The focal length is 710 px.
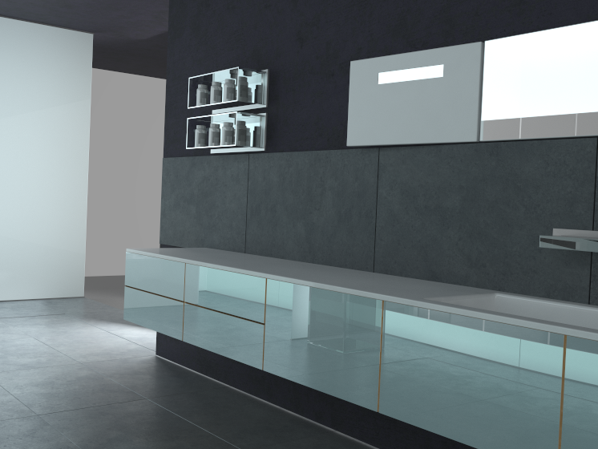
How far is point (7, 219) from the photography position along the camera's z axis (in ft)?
31.1

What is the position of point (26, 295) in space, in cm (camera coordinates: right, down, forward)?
(-373, 97, 969)

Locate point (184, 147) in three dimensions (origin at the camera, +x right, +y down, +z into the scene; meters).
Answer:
(-1.02, -0.69, 6.32)

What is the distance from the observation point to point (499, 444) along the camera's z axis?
2832 millimetres

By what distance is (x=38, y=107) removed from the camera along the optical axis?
9657mm

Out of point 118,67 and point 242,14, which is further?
point 118,67

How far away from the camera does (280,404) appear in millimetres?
5176

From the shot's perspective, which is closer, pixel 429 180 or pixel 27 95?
pixel 429 180

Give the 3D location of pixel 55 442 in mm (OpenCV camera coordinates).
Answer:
(-1460, 1306, 4255)

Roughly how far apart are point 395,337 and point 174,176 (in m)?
3.64

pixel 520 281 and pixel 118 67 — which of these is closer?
pixel 520 281

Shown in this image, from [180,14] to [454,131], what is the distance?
3453 millimetres

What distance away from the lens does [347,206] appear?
461 cm

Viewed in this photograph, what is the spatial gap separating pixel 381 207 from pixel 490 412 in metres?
1.75

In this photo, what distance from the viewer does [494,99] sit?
371cm

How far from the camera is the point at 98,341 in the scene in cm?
722

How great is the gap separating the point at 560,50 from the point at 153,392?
3757 millimetres

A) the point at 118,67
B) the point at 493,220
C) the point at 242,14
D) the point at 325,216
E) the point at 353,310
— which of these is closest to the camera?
the point at 353,310

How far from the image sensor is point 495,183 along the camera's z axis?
373 centimetres

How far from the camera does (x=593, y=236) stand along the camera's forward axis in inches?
130

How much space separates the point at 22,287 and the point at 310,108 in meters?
6.30

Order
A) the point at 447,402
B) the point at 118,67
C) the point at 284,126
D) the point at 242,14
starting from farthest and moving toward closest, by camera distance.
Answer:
the point at 118,67 > the point at 242,14 > the point at 284,126 > the point at 447,402

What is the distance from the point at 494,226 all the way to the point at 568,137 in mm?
593
